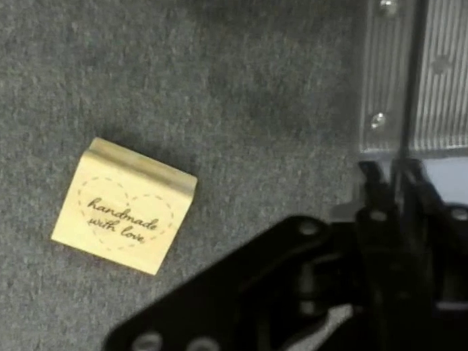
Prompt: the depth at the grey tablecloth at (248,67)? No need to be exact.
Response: Roughly 23cm.

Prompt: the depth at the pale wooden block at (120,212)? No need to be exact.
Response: Roughly 24cm.

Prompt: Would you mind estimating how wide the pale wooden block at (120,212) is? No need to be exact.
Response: Roughly 6cm.

